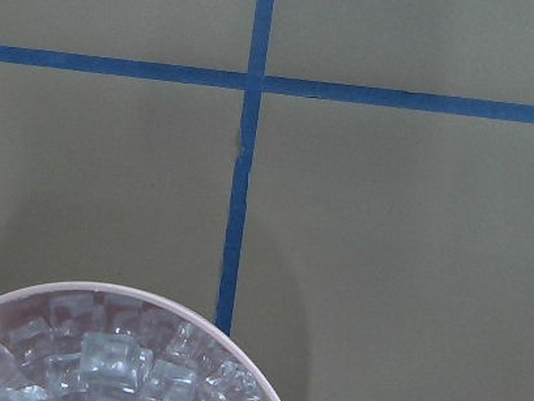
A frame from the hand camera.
<question>In photo terms, if a rope tied to the ice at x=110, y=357 is pulled rightwards, does the ice move away from the centre or toward the centre? Return JSON.</question>
<answer>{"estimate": "toward the centre"}</answer>
<question>Going by the picture, should the ice be shifted right or left to make it more off-centre? Return JSON.</question>
<answer>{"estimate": "left"}</answer>
